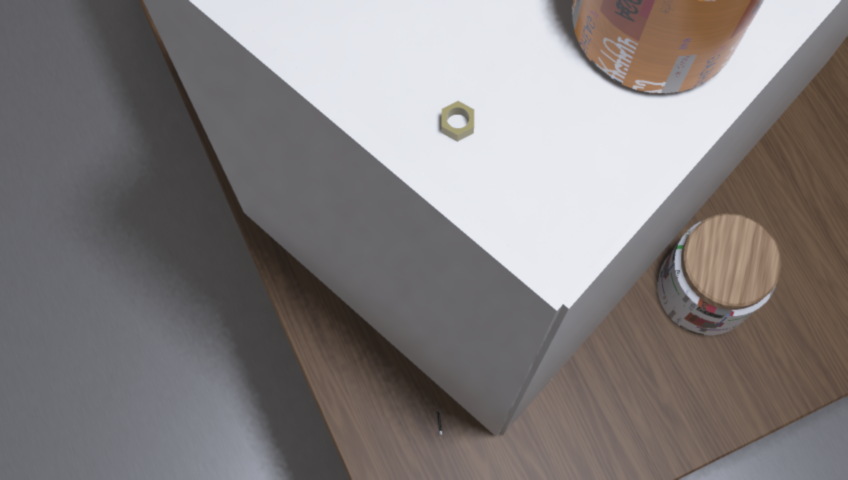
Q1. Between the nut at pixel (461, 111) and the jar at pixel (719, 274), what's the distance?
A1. 40.8cm

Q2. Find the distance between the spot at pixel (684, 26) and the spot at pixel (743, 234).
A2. 43.8cm

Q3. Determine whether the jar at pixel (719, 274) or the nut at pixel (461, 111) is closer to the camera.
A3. the nut

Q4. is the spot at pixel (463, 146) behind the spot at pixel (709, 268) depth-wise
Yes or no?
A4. no

